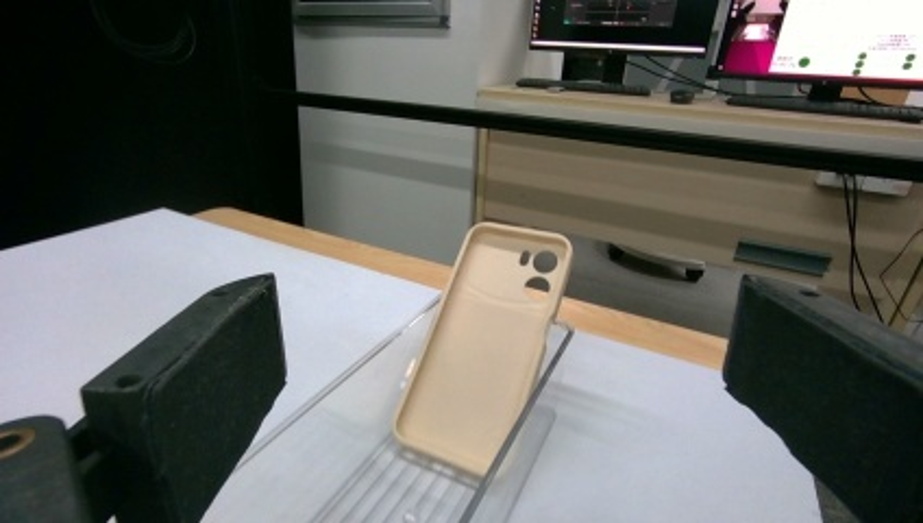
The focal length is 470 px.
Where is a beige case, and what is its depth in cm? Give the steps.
Position in the image: (475, 373)
Opposite edges: (441, 459), (531, 229)
Size in the image = √((531 − 441)² + (459 − 229)²) = 247 px
True size ≈ 16.7 cm
Depth = focal length × true size ÷ size in the image = 470 × 16.7 ÷ 247 = 31.8 cm
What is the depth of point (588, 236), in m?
1.497
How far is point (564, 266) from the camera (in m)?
0.323
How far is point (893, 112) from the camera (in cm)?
116.9
